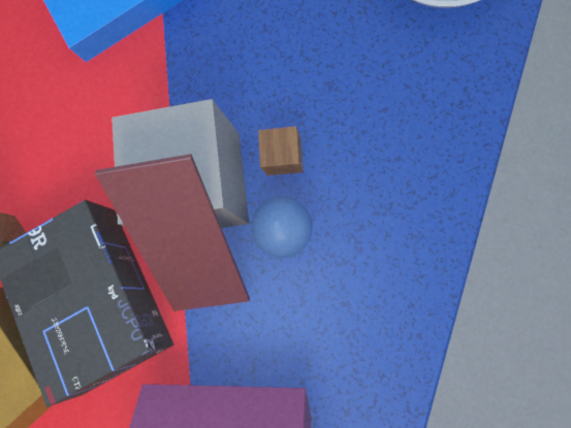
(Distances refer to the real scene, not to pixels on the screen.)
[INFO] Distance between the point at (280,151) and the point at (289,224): 56 mm
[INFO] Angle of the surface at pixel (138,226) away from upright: 35°
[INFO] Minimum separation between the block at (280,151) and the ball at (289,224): 21 mm
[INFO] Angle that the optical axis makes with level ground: 78°
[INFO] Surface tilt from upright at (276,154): 90°
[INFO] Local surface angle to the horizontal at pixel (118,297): 1°
